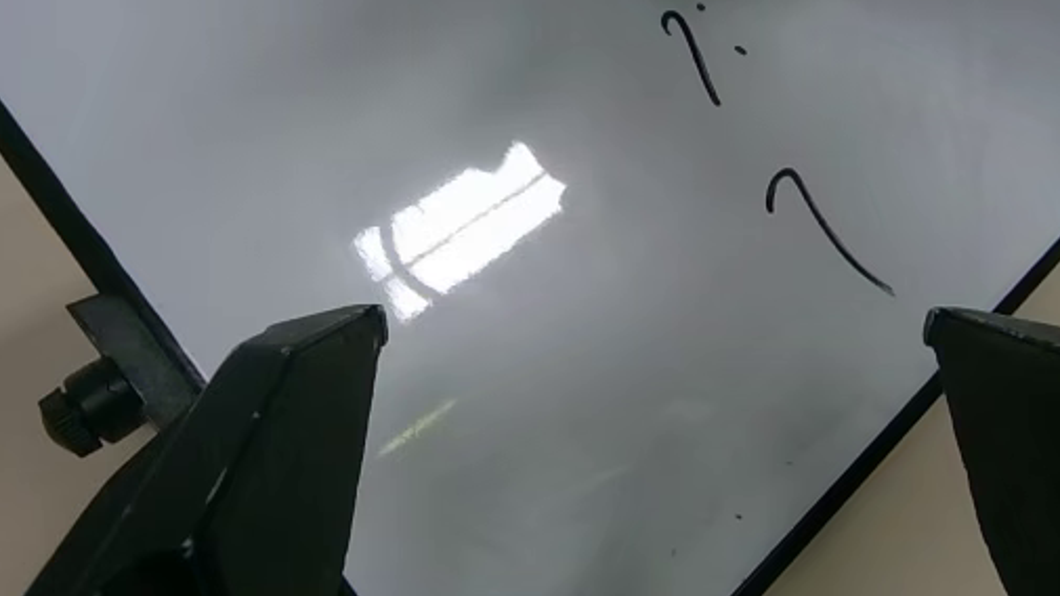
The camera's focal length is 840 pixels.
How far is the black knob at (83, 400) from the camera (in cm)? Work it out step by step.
Physical span: about 1.3 cm
Edge pixels: (67, 378), (112, 441)
Span in the image = sqrt((112 - 67)^2 + (441 - 378)^2) = 77 px
Depth = focal length * physical span / span in the image = 840 * 1.3 / 77 = 14.2 cm
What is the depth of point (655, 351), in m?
0.179
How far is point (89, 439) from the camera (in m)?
0.133
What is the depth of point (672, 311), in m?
0.184
